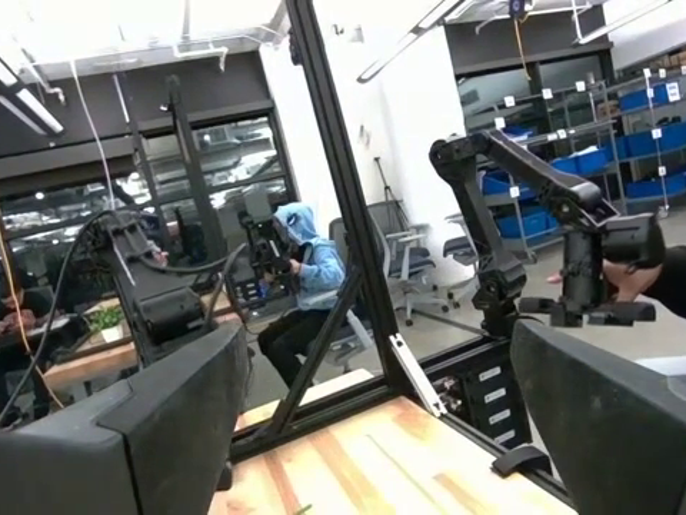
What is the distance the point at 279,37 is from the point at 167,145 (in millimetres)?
1577

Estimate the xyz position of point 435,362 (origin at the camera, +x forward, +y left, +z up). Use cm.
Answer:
(87.7, -17.5, -19.9)

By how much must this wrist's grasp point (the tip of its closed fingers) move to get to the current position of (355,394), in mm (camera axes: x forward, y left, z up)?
(716, -12, -224)

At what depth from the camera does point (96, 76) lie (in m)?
4.348

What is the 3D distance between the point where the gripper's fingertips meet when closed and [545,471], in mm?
524

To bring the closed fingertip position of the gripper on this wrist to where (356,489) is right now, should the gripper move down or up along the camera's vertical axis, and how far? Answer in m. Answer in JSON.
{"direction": "down", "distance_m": 0.270}

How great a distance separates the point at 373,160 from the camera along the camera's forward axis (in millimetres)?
4931

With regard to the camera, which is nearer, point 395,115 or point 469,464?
point 469,464

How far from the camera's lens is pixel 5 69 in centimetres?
288.8

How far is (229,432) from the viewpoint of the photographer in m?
0.095

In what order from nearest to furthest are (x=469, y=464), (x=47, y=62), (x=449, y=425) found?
(x=469, y=464) → (x=449, y=425) → (x=47, y=62)

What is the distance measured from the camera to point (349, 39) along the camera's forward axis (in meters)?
4.796

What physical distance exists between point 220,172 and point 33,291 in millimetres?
2016

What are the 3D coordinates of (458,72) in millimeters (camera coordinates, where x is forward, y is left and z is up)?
(5111, -1270, 2042)

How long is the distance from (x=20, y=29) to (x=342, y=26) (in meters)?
2.723

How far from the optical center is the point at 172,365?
0.265 ft

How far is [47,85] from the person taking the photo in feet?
13.569

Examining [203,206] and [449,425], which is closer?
[449,425]

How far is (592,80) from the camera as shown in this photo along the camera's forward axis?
17.700ft

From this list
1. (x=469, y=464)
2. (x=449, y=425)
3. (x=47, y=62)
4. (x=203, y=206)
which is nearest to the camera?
(x=469, y=464)

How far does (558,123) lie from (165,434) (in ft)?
19.641

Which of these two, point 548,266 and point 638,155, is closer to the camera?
point 548,266

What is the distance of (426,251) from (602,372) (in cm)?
446.5

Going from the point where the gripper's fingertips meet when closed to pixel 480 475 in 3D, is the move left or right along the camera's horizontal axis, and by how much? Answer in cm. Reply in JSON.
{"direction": "right", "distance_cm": 15.2}

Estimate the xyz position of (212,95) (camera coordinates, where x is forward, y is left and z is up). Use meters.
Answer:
(4.734, 1.337, 1.660)

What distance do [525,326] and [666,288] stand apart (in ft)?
2.115

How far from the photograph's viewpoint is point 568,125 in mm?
5283
